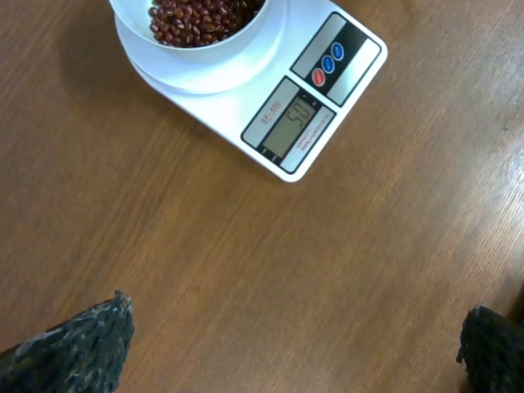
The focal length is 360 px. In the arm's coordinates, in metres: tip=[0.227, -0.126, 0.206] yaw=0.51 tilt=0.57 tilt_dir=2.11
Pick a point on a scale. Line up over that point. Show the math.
Scale: pixel (272, 96)
Where the gripper would land: (306, 265)
Offset right in the picture ≈ -0.031 m
Offset up in the picture ≈ 0.143 m
Picture right, in the arm's axes = (cos(yaw), sin(yaw)) = (cos(0.51), sin(0.51)) = (0.873, 0.488)
Picture up, in the arm's axes = (-sin(yaw), cos(yaw)) = (-0.488, 0.873)
Move = offset right × picture right + offset up × picture up = -0.031 × (0.873, 0.488) + 0.143 × (-0.488, 0.873) = (-0.097, 0.110) m
Target = tip + move = (0.227, -0.126) + (-0.097, 0.110) = (0.130, -0.016) m
Length of the move = √((-0.097)² + 0.110²) = 0.147 m
Lined up already (within 0.02 m)? 0.147 ≥ 0.02, so no
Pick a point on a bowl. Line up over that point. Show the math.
Bowl: pixel (201, 55)
Where the gripper would land: (306, 265)
Offset right in the picture ≈ -0.076 m
Offset up in the picture ≈ 0.153 m
Picture right, in the arm's axes = (cos(yaw), sin(yaw)) = (cos(0.51), sin(0.51)) = (0.873, 0.488)
Picture up, in the arm's axes = (-sin(yaw), cos(yaw)) = (-0.488, 0.873)
Move = offset right × picture right + offset up × picture up = -0.076 × (0.873, 0.488) + 0.153 × (-0.488, 0.873) = (-0.141, 0.096) m
Target = tip + move = (0.227, -0.126) + (-0.141, 0.096) = (0.086, -0.030) m
Length of the move = √((-0.141)² + 0.096²) = 0.171 m
Lined up already (within 0.02 m)? 0.171 ≥ 0.02, so no
